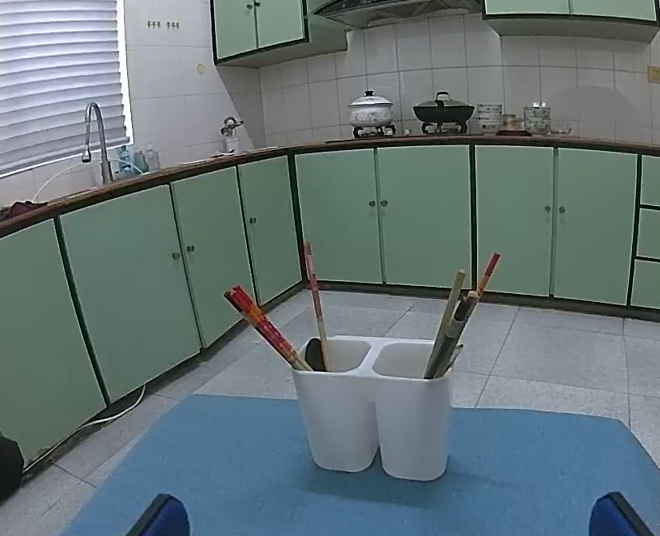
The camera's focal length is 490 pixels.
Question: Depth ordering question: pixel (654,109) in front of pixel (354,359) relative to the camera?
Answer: Nope.

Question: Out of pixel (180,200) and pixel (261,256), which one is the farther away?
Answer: Pixel (261,256).

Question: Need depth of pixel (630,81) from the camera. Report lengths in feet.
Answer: Roughly 6.6 feet.

